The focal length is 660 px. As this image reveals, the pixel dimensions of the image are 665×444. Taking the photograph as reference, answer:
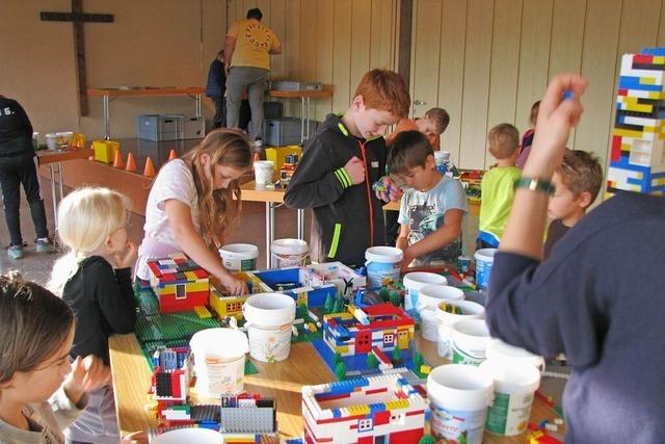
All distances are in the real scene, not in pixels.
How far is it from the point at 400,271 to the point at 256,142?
6.17 metres

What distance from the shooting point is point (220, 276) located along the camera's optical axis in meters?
2.17

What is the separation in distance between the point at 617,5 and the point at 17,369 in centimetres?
618

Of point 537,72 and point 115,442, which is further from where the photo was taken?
point 537,72

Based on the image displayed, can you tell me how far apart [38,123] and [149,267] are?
9130 mm

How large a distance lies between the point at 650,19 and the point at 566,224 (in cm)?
437

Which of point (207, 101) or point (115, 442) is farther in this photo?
point (207, 101)

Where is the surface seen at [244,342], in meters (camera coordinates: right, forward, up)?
(-0.21, 1.61, -0.29)

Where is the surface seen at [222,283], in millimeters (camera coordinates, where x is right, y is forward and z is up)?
(-359, 2162, -201)

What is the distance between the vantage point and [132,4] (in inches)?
428

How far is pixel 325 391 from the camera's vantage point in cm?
134

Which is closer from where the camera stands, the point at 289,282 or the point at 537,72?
the point at 289,282

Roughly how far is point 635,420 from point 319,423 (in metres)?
0.55

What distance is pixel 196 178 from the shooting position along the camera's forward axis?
2521mm

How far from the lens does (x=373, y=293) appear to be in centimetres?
213

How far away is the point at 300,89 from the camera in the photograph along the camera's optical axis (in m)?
9.49

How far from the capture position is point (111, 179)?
7137 millimetres

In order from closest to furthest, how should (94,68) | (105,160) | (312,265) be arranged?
(312,265)
(105,160)
(94,68)

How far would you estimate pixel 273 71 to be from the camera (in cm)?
1116

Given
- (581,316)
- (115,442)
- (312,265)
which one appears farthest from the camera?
(312,265)

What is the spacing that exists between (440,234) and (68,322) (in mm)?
1613

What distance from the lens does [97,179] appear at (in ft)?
24.1

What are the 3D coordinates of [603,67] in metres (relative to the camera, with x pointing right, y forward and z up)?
(2.56, 6.25, 1.47)
